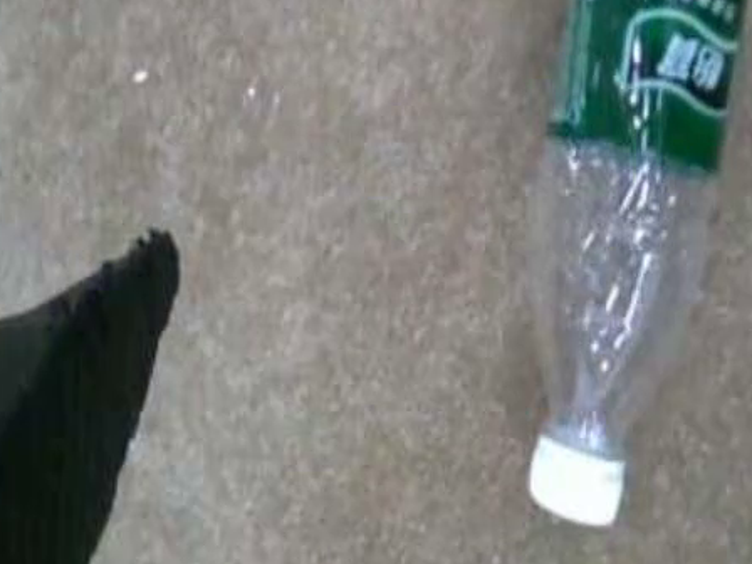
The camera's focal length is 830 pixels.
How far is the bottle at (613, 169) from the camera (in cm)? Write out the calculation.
Actual size ≈ 5.9 cm
Opposite edges: (542, 158), (714, 185)
Size in pixels = √((714 - 542)² + (185 - 158)²) = 174 px
Depth = focal length × actual size / size in pixels = 830 × 5.9 / 174 = 28.1 cm
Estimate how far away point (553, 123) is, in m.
0.29
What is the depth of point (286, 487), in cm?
32.9
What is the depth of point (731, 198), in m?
0.33
